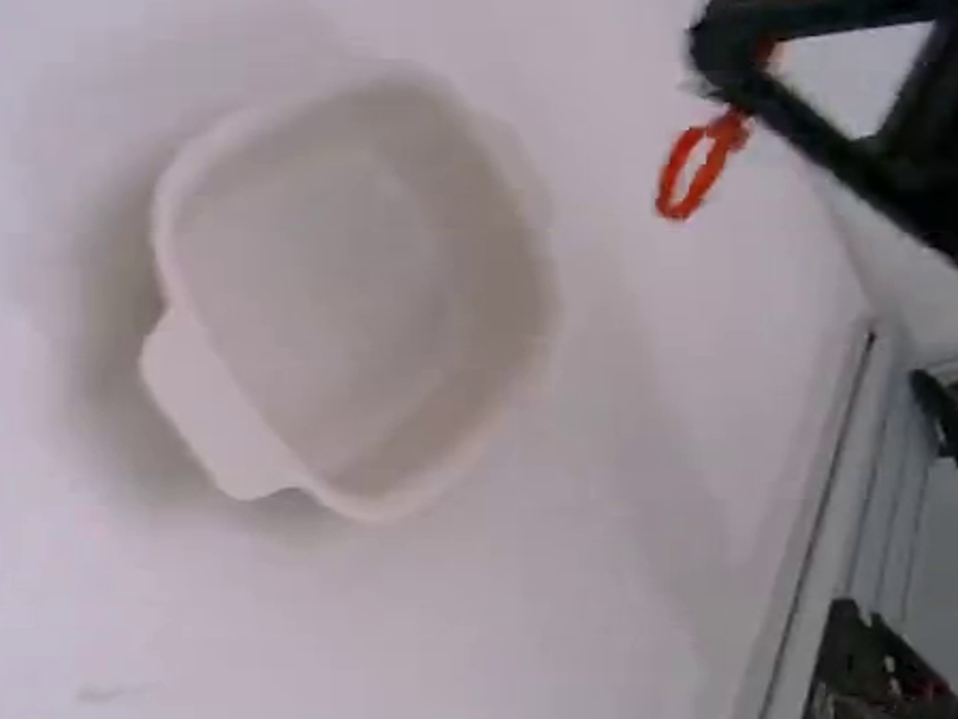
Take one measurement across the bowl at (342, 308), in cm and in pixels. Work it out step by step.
Actual span ≈ 15.1 cm
Edges: (261, 102), (420, 503)
Span in pixels = √((420 − 261)² + (503 − 102)²) = 431 px
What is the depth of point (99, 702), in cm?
24.2
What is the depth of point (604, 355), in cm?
47.8
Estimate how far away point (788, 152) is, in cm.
79.0
